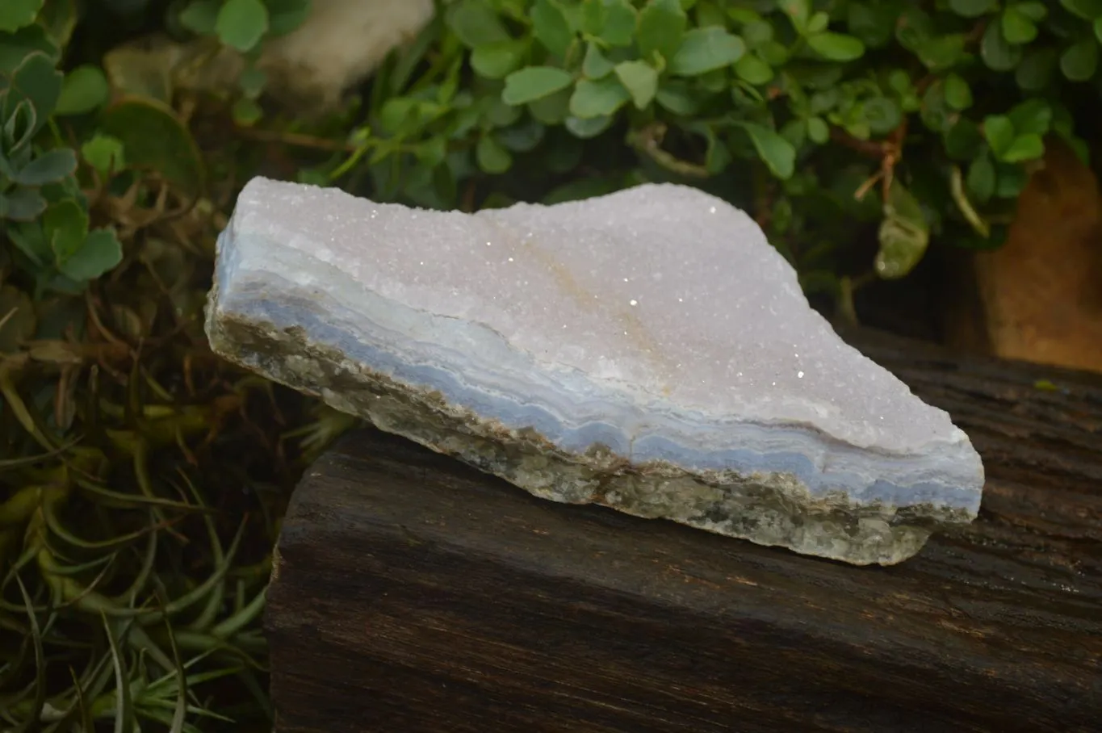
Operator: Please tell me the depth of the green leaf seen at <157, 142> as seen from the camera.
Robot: Approximately 359 millimetres
